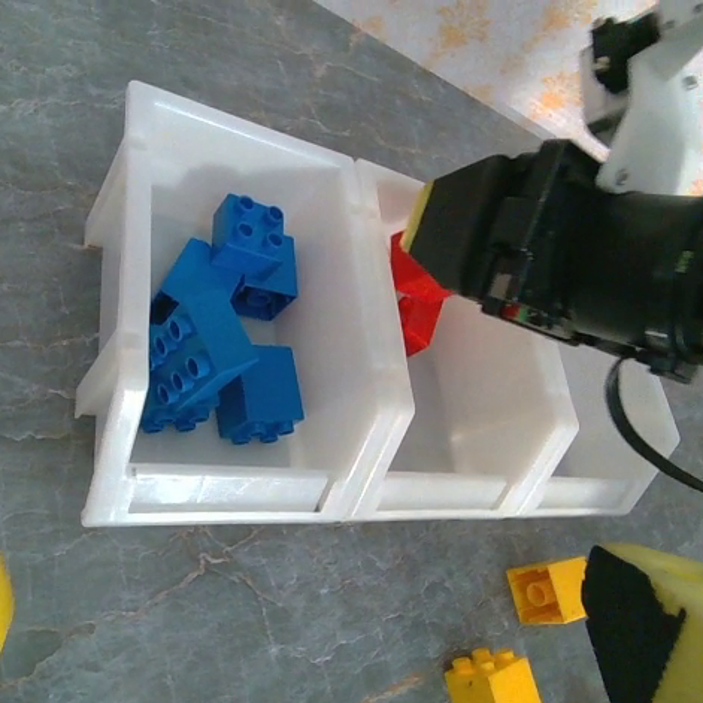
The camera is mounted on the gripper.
How much is the width of the cube-shaped lego at x=248, y=227 in mm? Return JSON.
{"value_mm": 35}
What's the depth to the cube-shaped lego at x=248, y=227 in mm? Return JSON.
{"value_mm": 283}
Given the blue brick at x=260, y=406 and the red block at x=414, y=282, return the one farther from the camera. Return JSON.
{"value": "red block"}
Now find how far the yellow lego at x=490, y=685 is from the cube-shaped lego at x=248, y=227. Answer in mm. Return JSON.
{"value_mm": 255}
